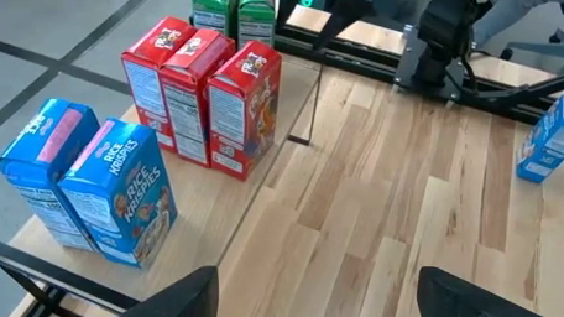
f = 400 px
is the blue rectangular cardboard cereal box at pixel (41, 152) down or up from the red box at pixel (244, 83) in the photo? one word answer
Down
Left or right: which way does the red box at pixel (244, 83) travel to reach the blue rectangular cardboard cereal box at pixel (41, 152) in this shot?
Left
